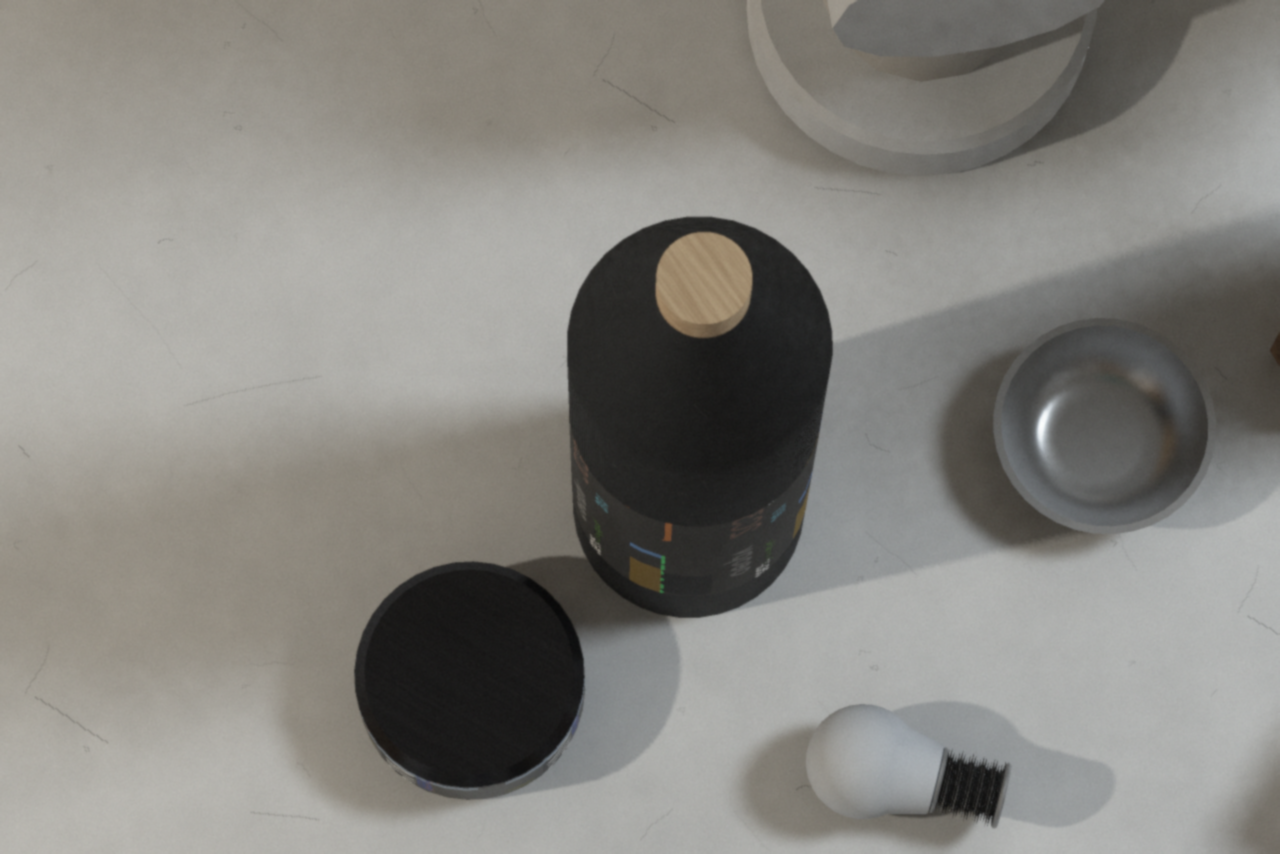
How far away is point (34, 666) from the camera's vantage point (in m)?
1.71

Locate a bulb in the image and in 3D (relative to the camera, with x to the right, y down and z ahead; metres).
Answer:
[896, 769], at (0.094, 0.125, 1.659)

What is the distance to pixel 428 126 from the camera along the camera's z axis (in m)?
1.76

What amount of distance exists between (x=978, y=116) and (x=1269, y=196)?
122 mm

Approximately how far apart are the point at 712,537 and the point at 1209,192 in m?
0.29

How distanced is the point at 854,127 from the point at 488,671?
25.1 cm

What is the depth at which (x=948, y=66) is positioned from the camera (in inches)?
67.49

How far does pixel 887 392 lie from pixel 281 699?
0.847ft

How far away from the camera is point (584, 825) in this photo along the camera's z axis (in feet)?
5.55

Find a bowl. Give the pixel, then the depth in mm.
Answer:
[1104, 426], 1726 mm

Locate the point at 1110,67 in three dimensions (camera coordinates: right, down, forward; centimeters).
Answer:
(18.3, -14.0, 176.5)

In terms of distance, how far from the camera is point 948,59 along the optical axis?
1.71m

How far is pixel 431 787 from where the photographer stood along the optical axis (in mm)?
1677

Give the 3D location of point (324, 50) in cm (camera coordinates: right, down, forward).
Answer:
(-12.3, -14.6, 176.5)

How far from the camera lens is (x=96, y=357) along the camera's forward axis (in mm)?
1735

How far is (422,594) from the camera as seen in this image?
1.68 metres
